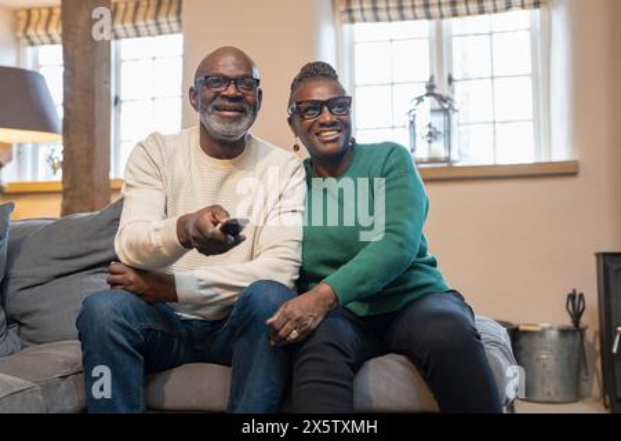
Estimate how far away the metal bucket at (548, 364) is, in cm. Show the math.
Opposite edges: (548, 325), (548, 403)
Physical size ≈ 30.7 cm
Size in pixels = 403 - 325 = 78 px
Focal length ≈ 700 px
Distance = focal length × physical size / size in pixels = 700 × 30.7 / 78 = 275.5 cm
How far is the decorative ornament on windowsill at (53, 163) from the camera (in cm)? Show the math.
Opposite edges: (54, 146), (54, 176)
Physical size ≈ 16.3 cm
Size in pixels = 176 - 146 = 30 px
Distance = focal length × physical size / size in pixels = 700 × 16.3 / 30 = 380.3 cm
